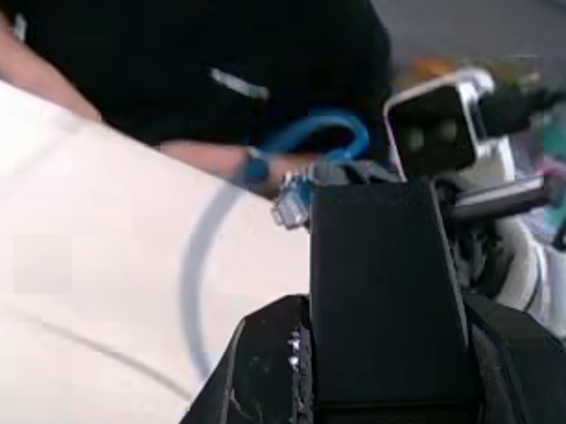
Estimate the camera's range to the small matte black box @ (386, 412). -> About 7.5 cm.
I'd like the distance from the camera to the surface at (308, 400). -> Roughly 7.0 cm.
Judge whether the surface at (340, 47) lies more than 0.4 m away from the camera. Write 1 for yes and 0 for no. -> 1
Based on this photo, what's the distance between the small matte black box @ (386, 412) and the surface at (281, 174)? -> That's roughly 83.6 cm.
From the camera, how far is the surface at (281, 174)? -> That's 90.8 cm.
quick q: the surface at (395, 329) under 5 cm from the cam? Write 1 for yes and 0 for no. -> 0
